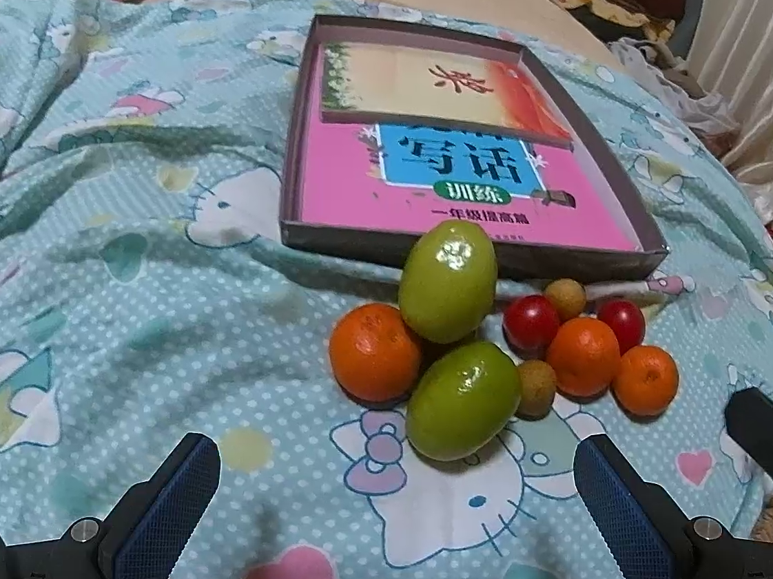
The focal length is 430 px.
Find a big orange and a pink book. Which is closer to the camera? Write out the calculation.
Big orange: at (374, 352), depth ≈ 17.2 cm
Pink book: at (340, 195), depth ≈ 23.6 cm
Comparison: 17.2 < 23.6
Answer: big orange
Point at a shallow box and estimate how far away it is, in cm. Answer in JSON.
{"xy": [650, 251], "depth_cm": 21.8}
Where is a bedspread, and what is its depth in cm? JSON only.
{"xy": [148, 285], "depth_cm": 17.5}
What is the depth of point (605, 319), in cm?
22.1
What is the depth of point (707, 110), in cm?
98.2
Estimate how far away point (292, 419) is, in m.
0.17
